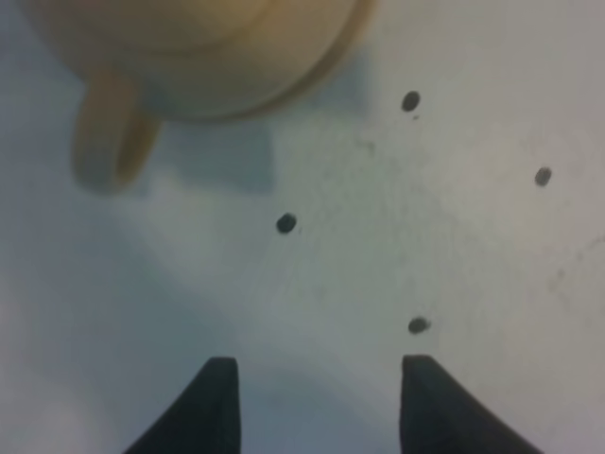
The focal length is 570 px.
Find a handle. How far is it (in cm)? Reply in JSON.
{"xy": [116, 134], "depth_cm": 13.4}
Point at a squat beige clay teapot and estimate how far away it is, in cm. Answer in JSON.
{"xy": [154, 59], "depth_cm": 12.9}
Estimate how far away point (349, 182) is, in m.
0.203
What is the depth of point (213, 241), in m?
0.211
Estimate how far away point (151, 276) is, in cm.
21.6
